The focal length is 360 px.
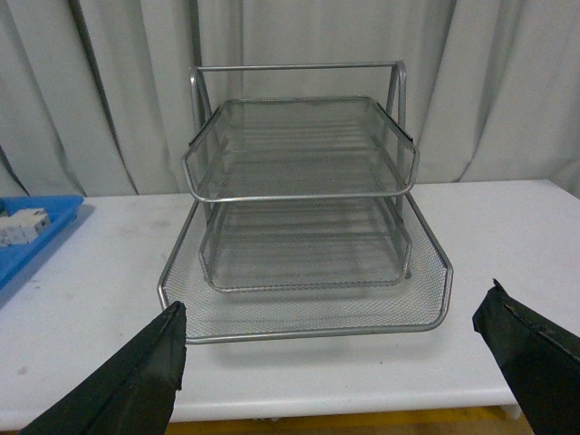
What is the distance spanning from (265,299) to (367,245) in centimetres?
19.1

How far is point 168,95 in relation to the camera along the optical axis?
2.013ft

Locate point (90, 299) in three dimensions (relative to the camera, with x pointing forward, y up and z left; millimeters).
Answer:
(496, -108, 277)

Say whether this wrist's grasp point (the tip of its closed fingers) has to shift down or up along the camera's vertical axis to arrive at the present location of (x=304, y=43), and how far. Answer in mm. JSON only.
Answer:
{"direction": "up", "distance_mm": 321}

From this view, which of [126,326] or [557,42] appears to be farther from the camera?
[557,42]

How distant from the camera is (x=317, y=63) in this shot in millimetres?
596

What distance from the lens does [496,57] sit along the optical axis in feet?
2.043

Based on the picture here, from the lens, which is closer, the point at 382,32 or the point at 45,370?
the point at 45,370

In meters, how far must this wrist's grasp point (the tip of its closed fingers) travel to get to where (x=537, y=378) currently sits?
0.053

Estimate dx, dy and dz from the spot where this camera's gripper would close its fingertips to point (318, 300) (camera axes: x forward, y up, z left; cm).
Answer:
(37.8, -8.2, -2.9)

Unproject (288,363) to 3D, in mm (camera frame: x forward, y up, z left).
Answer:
(395, -156, 2)

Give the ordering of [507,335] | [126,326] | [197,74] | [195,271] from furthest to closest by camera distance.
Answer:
[197,74]
[126,326]
[195,271]
[507,335]

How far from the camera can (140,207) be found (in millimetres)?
716

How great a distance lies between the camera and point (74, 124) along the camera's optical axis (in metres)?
0.655

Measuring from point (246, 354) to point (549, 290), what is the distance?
0.413 metres

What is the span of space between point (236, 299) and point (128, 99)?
41.1 cm

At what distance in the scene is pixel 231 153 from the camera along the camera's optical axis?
2.289ft

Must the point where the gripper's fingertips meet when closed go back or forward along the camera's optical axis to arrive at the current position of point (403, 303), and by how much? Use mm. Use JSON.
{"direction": "forward", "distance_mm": 243}

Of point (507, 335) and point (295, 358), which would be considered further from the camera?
point (295, 358)

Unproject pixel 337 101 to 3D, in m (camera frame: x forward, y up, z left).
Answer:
(0.654, 0.218, -0.085)

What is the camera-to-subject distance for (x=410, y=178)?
1.302ft

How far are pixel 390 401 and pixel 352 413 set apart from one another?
0.040 metres

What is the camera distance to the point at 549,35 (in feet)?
1.945

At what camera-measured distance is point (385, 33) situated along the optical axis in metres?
0.592

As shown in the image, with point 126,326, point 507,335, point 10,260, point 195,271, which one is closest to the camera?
point 507,335

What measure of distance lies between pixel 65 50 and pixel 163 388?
68.1 cm

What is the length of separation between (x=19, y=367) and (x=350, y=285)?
0.407 metres
